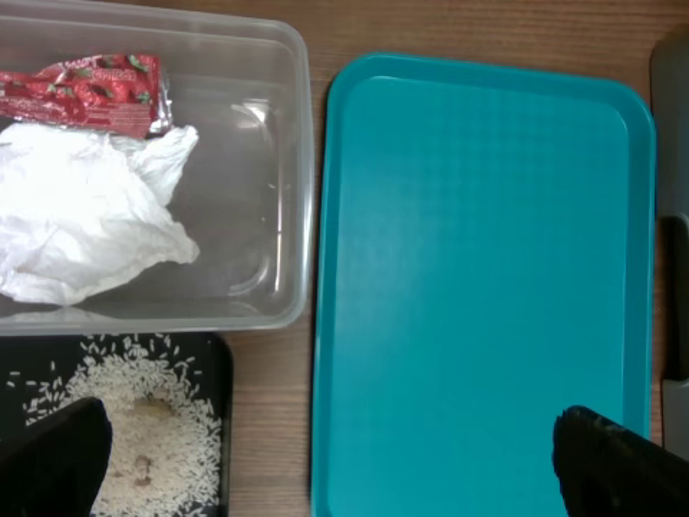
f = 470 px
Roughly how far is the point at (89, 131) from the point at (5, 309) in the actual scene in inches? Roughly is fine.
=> 6
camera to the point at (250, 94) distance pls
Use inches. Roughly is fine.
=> 15
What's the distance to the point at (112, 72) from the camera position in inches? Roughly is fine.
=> 12
